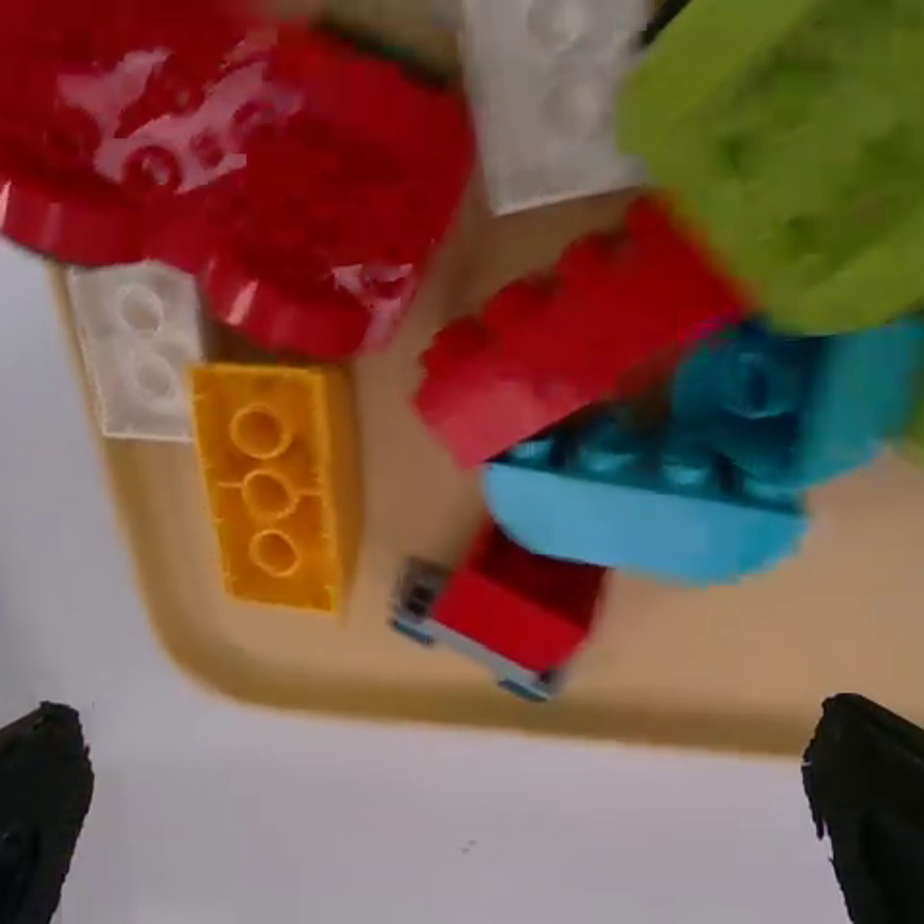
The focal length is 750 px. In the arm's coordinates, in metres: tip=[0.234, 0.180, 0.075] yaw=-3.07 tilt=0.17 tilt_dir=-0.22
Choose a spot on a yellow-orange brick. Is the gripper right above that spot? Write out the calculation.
Yellow-orange brick: at (274, 486)
Where the gripper would land: (506, 499)
Gap right in the picture ≈ -0.058 m
Gap up in the picture ≈ -0.007 m
Picture right, in the arm's axes = (cos(yaw), sin(yaw)) = (cos(-3.07), sin(-3.07)) = (-0.997, -0.072)
Picture up, in the arm's axes = (-sin(yaw), cos(yaw)) = (0.072, -0.997)
Move = gap right × picture right + gap up × picture up = -0.058 × (-0.997, -0.072) + (-0.007) × (0.072, -0.997) = (0.057, 0.011) m
New position = tip + move = (0.234, 0.180) + (0.057, 0.011) = (0.291, 0.191) m
Length of the move = √(0.057² + 0.011²) = 0.058 m
Lined up (within 0.02 m)? 0.058 ≥ 0.02, so no
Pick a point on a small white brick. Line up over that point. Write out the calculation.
Small white brick: at (131, 351)
Where the gripper would land: (506, 499)
Gap right in the picture ≈ -0.094 m
Gap up in the picture ≈ 0.024 m
Picture right, in the arm's axes = (cos(yaw), sin(yaw)) = (cos(-3.07), sin(-3.07)) = (-0.997, -0.072)
Picture up, in the arm's axes = (-sin(yaw), cos(yaw)) = (0.072, -0.997)
Move = gap right × picture right + gap up × picture up = -0.094 × (-0.997, -0.072) + 0.024 × (0.072, -0.997) = (0.095, -0.017) m
New position = tip + move = (0.234, 0.180) + (0.095, -0.017) = (0.329, 0.163) m
Length of the move = √(0.095² + (-0.017)²) = 0.097 m
Already lined up (within 0.02 m)? 0.097 ≥ 0.02, so no
